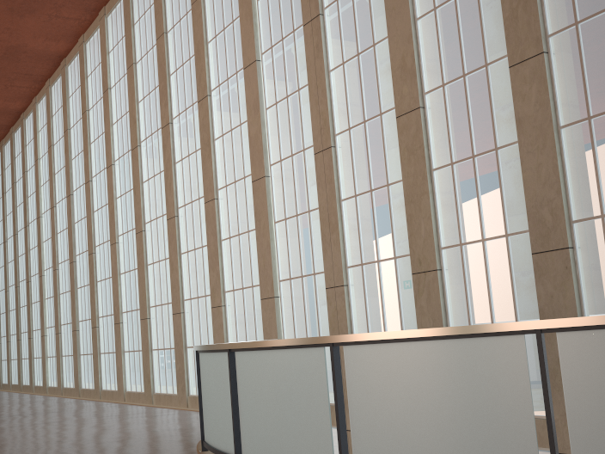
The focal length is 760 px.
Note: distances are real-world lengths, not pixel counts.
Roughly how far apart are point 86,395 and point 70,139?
1318 centimetres

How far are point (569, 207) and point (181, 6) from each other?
18.3 meters

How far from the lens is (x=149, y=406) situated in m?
23.2

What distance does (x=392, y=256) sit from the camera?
1742 centimetres

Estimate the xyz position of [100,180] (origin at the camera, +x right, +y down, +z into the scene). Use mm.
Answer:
(-9403, -2183, 35071)

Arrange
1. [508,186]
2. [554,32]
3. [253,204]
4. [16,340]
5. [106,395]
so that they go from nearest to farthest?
[554,32], [508,186], [253,204], [106,395], [16,340]

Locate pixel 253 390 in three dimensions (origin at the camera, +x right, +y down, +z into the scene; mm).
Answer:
(-654, 2161, 9982)

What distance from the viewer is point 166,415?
64.6ft

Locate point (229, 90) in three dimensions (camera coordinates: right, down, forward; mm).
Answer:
(-2322, -4336, 24208)

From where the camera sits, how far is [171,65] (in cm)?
2819

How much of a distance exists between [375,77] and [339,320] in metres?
5.91

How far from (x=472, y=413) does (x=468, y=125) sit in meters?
9.02

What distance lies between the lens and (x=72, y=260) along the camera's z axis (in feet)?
126

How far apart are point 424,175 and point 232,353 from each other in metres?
7.33

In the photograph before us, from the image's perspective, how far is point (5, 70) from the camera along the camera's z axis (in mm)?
40895

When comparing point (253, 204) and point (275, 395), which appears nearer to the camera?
point (275, 395)

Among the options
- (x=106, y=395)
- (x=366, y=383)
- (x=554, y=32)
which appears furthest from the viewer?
(x=106, y=395)

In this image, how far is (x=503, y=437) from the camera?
285 inches

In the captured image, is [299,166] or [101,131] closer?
[299,166]

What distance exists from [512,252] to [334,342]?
6988 millimetres

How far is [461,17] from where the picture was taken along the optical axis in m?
15.7

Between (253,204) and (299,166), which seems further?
(253,204)

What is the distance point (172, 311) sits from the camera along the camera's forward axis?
27607mm
